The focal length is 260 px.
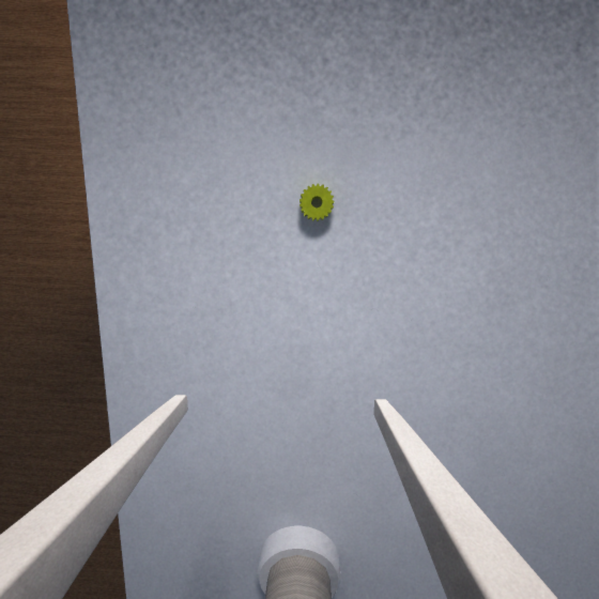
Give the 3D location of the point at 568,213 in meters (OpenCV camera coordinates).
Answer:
(0.228, -0.073, 0.216)

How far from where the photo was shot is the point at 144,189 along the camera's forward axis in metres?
0.222

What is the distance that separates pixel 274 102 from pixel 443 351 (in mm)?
263

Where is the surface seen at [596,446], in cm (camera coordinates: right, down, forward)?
(29.6, 14.7, 25.5)

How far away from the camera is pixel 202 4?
196mm

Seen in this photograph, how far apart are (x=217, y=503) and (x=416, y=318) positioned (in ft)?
0.950

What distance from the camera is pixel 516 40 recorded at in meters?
0.194

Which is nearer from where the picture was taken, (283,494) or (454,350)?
(454,350)

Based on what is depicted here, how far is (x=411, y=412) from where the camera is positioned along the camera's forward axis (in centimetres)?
25.3

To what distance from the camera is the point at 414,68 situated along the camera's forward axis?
0.200 m

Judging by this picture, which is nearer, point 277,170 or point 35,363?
point 277,170

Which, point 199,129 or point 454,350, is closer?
point 199,129

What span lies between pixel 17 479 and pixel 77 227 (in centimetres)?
135.1

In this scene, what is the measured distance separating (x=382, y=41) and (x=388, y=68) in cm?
2.0

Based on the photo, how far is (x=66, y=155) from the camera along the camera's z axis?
1013mm

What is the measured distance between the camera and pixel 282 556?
26.6 centimetres

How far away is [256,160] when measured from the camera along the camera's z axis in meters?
0.215
